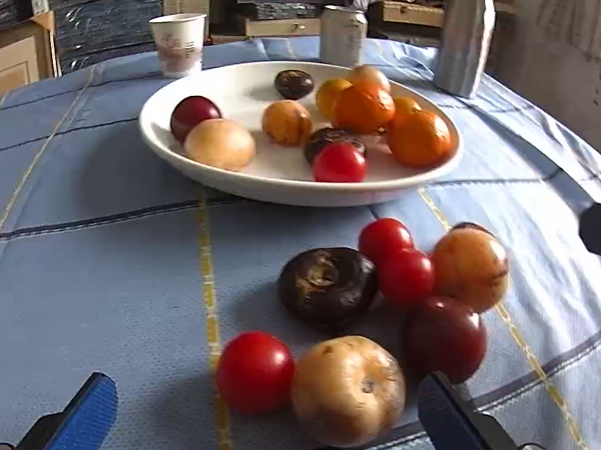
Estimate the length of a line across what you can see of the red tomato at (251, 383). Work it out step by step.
Actual size ≈ 3.2 cm
Edges: (245, 414), (264, 332)
Size in pixels = √((264 - 245)² + (414 - 332)²) = 84 px
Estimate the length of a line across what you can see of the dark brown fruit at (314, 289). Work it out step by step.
Actual size ≈ 4.6 cm
Edges: (278, 289), (377, 289)
Size in pixels = 377 - 278 = 99 px
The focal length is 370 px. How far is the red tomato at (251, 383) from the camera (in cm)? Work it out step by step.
Depth = focal length × actual size / size in pixels = 370 × 3.2 / 84 = 14.1 cm
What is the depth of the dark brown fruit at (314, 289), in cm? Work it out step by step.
Depth = focal length × actual size / size in pixels = 370 × 4.6 / 99 = 17.2 cm
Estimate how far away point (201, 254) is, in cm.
20.2
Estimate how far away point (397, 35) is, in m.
1.125
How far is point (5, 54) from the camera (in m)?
0.829
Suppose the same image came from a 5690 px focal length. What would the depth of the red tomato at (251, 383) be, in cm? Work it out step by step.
Depth = focal length × actual size / size in pixels = 5690 × 3.2 / 84 = 216.8 cm
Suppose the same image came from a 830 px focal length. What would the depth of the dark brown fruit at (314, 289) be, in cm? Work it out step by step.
Depth = focal length × actual size / size in pixels = 830 × 4.6 / 99 = 38.6 cm
